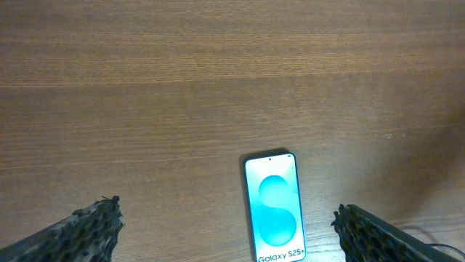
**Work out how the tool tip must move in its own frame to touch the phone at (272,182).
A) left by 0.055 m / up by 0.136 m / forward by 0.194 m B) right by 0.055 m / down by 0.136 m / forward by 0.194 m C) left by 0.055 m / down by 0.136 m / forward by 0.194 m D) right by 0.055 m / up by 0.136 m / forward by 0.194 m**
B) right by 0.055 m / down by 0.136 m / forward by 0.194 m

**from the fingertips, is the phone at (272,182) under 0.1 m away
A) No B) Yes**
A) No

